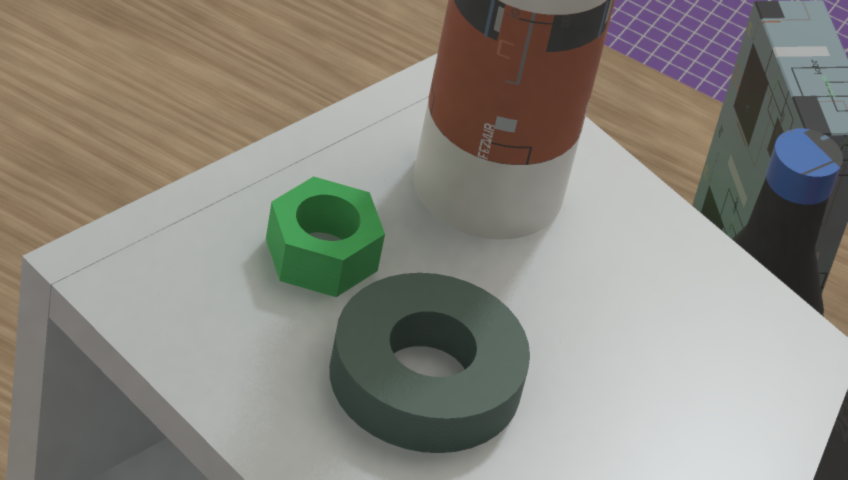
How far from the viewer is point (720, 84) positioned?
292.0 centimetres

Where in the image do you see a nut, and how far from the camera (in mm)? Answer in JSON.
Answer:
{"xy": [328, 217], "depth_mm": 1091}

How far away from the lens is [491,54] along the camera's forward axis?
1.05 meters

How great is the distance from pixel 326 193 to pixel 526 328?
91 mm

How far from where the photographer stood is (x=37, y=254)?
106.6cm

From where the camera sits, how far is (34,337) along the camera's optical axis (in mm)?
1084

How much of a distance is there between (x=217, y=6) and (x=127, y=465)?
48.9 centimetres

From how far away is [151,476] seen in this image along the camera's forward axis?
1171mm

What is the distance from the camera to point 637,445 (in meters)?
1.04

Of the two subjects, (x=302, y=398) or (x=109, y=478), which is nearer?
(x=302, y=398)

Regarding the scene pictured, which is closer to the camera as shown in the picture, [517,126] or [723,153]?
[517,126]

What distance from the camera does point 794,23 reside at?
1.38 m

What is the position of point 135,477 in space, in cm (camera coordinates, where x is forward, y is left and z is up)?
(116.9, 11.7, -9.7)

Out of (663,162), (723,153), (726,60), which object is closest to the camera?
(723,153)

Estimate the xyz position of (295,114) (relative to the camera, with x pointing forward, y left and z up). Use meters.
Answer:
(1.556, 0.069, 0.068)

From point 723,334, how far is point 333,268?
152 mm

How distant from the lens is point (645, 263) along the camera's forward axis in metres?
1.11

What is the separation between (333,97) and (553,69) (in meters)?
0.53
